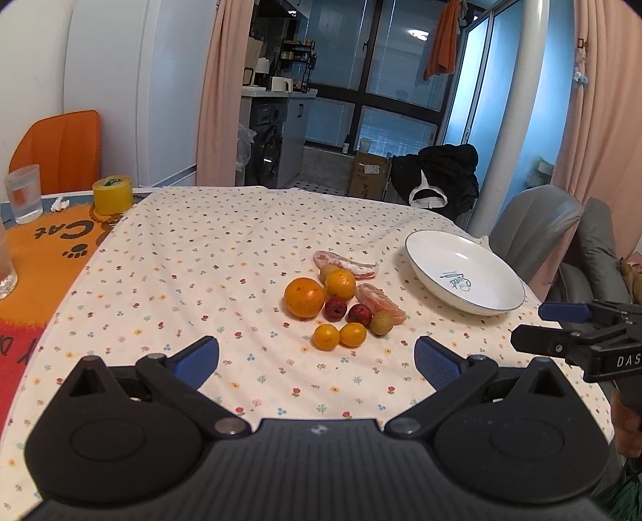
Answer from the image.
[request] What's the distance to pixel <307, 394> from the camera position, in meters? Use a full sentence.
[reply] In camera coordinates, pixel <307, 394> has a depth of 0.239m.
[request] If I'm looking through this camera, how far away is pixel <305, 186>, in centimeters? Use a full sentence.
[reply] The z-distance from the camera to pixel <305, 186> is 274.7cm.
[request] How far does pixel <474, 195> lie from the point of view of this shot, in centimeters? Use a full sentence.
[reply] The estimated depth of pixel <474, 195> from the camera is 121.0cm.
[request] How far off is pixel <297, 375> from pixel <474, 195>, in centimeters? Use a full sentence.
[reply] The real-world distance between pixel <474, 195> and pixel <297, 375> is approximately 128.0cm.
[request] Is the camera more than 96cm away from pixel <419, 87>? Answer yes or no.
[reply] yes
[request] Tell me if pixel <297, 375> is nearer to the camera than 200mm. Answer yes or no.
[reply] no
